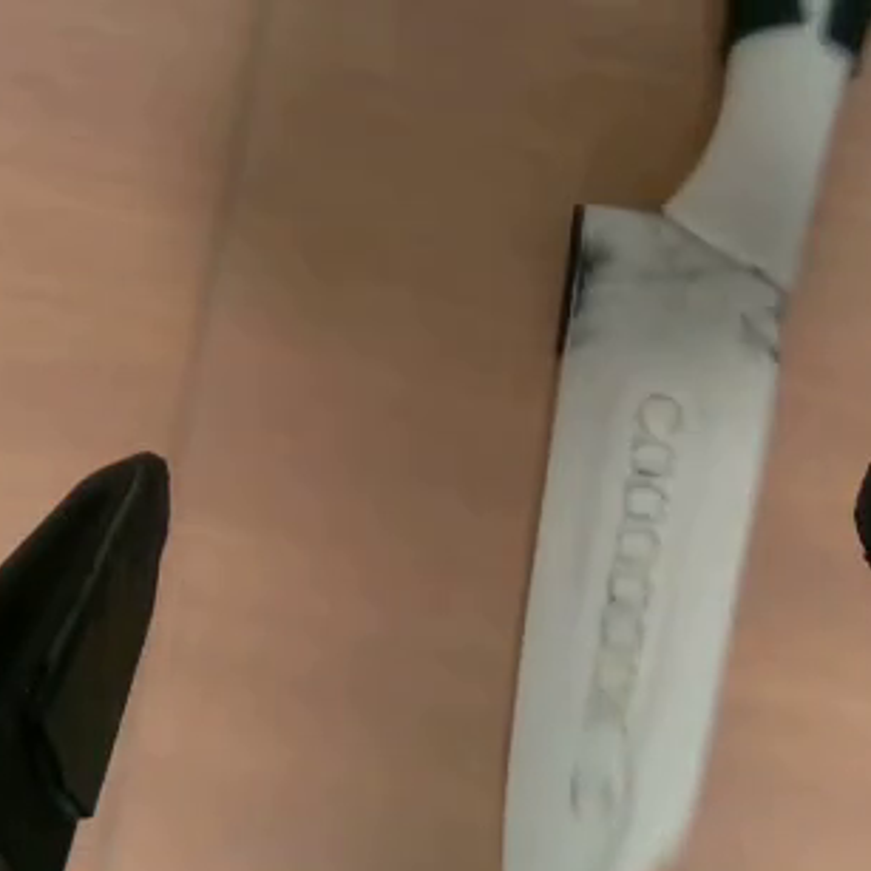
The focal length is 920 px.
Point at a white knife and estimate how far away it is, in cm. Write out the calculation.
Location: (642, 625)
Edge pixels: (548, 456), (756, 502)
Size in the image = sqrt((756 - 548)^2 + (502 - 456)^2) = 213 px
Actual size: about 4.5 cm
Distance = focal length * actual size / size in the image = 920 * 4.5 / 213 = 19.4 cm
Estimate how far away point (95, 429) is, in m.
0.202
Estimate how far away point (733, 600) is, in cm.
19.7
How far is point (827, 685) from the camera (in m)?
0.204
